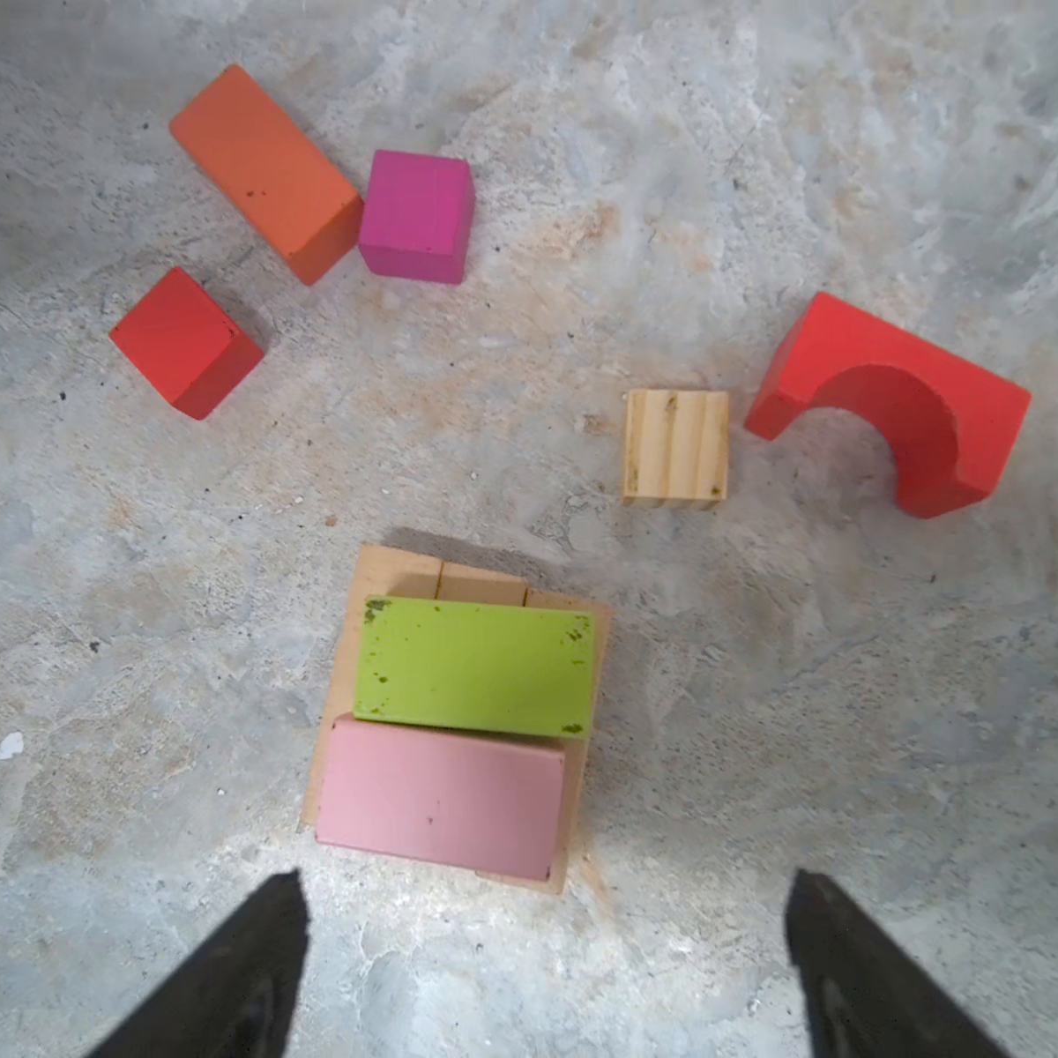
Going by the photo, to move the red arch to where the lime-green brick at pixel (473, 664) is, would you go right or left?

left

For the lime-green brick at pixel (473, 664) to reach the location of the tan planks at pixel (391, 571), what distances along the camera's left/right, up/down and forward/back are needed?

left: 2.6 cm; up: 2.2 cm; forward: 1.8 cm

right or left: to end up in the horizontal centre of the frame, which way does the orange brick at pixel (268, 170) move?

right

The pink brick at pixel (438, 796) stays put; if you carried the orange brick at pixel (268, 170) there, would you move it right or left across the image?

right

